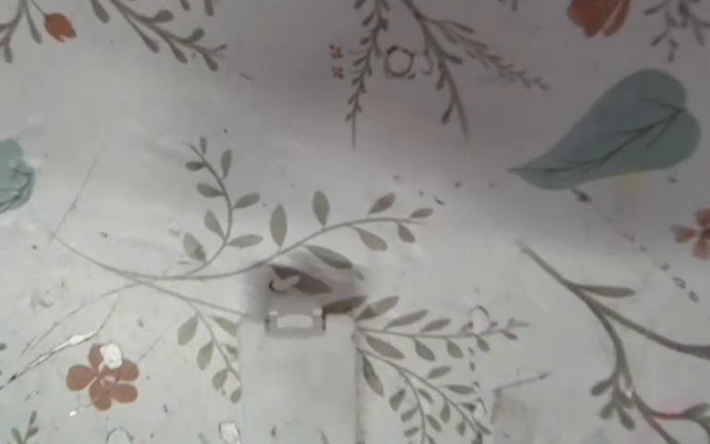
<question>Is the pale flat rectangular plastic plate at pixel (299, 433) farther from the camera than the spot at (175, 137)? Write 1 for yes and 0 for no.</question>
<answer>1</answer>
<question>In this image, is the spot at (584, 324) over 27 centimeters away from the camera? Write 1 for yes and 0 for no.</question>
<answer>0</answer>
